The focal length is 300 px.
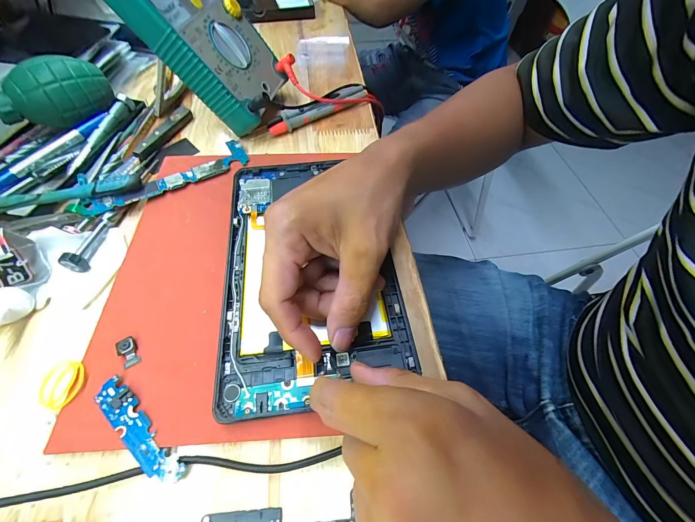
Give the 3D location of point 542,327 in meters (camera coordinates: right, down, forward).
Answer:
(0.236, 0.081, 0.360)

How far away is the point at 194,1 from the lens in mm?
263

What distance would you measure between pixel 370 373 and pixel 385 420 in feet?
0.19

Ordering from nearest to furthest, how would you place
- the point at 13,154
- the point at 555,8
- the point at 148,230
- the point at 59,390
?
the point at 59,390
the point at 148,230
the point at 13,154
the point at 555,8

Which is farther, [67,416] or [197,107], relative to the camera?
[197,107]

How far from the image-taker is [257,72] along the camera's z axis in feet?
1.02

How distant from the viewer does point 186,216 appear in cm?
25.7

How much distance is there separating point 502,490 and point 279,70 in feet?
1.31

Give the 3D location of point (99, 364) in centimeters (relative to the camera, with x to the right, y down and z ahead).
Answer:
(-15.7, 6.5, 18.8)

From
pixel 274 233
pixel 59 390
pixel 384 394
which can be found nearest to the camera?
pixel 384 394

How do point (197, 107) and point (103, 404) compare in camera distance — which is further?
point (197, 107)

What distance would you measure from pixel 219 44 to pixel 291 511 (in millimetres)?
365

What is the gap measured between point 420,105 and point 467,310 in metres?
0.51

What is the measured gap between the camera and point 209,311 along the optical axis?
0.21 m

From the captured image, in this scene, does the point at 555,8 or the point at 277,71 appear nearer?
the point at 277,71

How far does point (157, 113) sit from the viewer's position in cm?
33.8

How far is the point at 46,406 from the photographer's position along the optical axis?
18.0 cm

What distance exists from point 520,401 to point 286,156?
0.39m

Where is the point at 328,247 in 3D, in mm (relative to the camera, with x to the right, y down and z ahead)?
(-11, -8, 169)

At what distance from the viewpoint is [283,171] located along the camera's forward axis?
276 mm

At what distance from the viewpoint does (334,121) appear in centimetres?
34.1

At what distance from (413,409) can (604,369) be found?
0.29 m

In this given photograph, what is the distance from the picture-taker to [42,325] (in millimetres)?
210
